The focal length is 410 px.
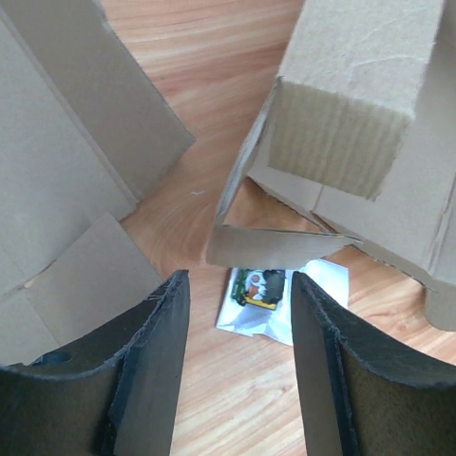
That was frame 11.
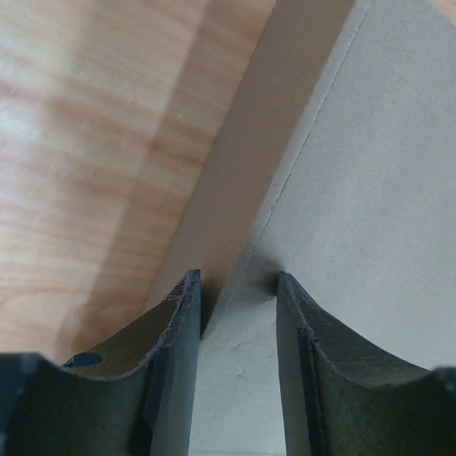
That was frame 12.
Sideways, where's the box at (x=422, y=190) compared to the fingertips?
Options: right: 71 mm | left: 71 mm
right: 71 mm
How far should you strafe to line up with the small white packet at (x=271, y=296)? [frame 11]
right: 16 mm
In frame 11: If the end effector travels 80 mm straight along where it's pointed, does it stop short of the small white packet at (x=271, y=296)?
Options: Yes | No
No
